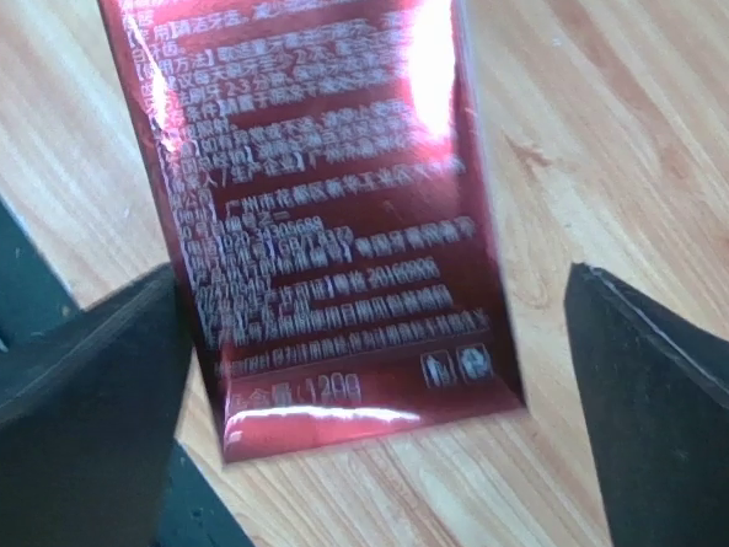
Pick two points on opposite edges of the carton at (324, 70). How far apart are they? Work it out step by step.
Physical size ≈ 5.8 cm
Edges: (131, 107), (464, 44)
Apparent size = √((464 − 131)² + (107 − 44)²) = 339 px
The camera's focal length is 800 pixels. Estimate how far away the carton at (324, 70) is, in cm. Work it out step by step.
Distance = focal length × physical size / apparent size = 800 × 5.8 / 339 = 13.7 cm
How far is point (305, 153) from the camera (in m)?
0.137
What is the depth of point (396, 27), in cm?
13.6
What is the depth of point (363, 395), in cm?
14.2
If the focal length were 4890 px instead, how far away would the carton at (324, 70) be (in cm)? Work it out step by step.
Distance = focal length × physical size / apparent size = 4890 × 5.8 / 339 = 83.7 cm
